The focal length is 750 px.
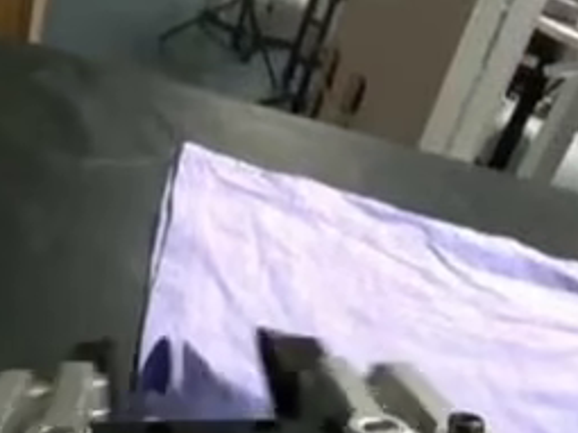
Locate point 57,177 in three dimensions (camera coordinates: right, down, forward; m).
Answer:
(-0.124, -0.020, 0.386)

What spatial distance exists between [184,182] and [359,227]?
0.105 m

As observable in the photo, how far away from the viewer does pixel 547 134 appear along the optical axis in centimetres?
162.7

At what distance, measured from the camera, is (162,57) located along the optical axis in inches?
125.27

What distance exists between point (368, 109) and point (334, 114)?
0.230m

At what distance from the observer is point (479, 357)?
0.376 metres

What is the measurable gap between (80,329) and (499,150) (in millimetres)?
2419

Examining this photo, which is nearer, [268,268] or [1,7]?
[268,268]

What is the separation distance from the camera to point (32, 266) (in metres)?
0.315

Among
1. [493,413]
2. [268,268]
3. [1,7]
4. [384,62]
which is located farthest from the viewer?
[384,62]

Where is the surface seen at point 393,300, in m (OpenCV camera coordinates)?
(0.051, 0.042, 0.395)

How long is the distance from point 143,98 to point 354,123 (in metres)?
1.228

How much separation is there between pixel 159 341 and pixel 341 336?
0.093 m

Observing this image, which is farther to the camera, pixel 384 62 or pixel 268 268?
pixel 384 62

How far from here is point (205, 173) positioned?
0.433 m

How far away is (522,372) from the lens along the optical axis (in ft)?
1.236

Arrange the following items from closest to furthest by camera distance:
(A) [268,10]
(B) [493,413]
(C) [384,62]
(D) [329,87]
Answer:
(B) [493,413] < (C) [384,62] < (D) [329,87] < (A) [268,10]

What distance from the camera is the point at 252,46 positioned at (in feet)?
12.218

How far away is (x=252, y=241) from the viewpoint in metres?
0.391

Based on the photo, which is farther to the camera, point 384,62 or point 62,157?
point 384,62

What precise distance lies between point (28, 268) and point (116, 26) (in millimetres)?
3255

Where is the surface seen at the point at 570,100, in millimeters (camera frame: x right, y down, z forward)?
(548, -232, 1572)

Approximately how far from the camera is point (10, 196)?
1.165ft
